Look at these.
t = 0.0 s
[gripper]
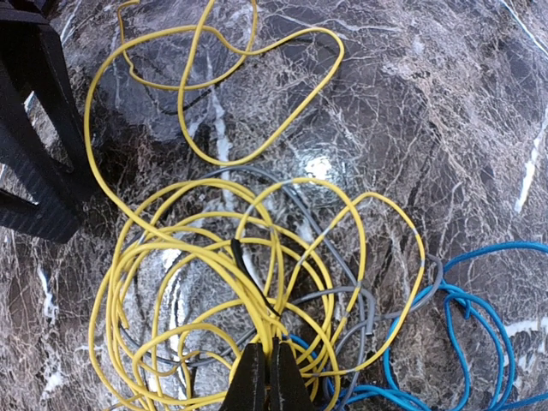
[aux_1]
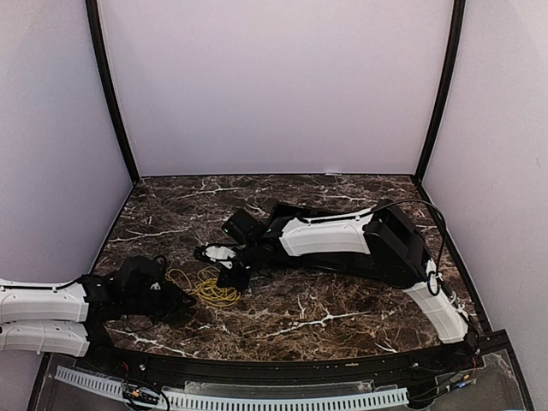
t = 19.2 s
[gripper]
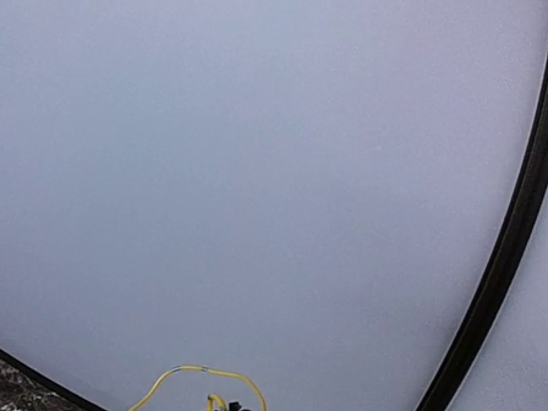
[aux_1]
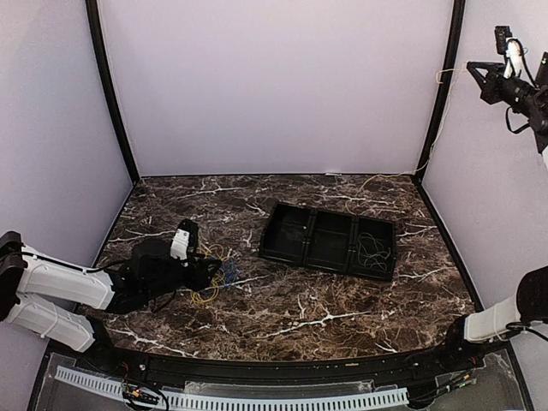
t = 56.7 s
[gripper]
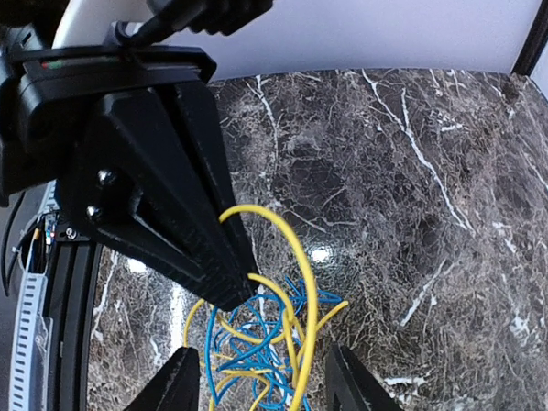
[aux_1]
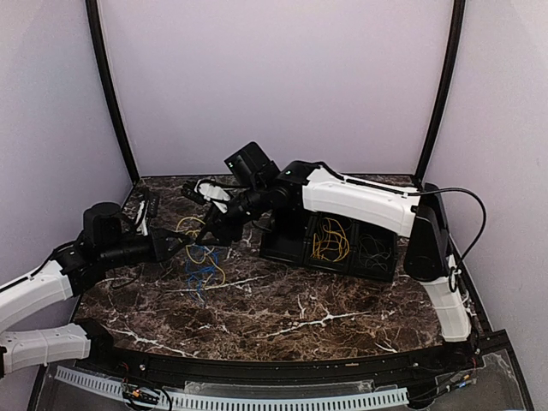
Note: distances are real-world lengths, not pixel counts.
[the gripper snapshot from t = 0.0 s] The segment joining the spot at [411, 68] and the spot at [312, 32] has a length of 56 mm.
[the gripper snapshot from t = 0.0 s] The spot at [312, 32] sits 139 mm from the camera.
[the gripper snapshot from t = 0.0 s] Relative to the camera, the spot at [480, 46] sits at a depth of 125 mm.
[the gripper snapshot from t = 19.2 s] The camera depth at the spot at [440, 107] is 445 mm.
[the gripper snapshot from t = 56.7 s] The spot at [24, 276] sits 314 mm from the camera.
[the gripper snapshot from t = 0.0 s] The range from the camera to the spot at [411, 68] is 126 mm.
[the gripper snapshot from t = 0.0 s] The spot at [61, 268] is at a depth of 123 mm.
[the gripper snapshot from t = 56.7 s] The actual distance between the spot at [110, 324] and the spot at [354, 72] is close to 467 mm.
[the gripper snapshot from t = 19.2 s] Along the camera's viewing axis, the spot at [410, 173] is 473 mm out.
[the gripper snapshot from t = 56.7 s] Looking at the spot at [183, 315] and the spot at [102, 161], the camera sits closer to the spot at [102, 161].
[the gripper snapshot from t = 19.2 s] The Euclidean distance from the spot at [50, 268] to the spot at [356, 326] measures 514 mm.
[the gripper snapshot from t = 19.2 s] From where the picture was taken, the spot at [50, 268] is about 651 mm away.
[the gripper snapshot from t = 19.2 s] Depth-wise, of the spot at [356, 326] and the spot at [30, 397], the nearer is the spot at [356, 326].
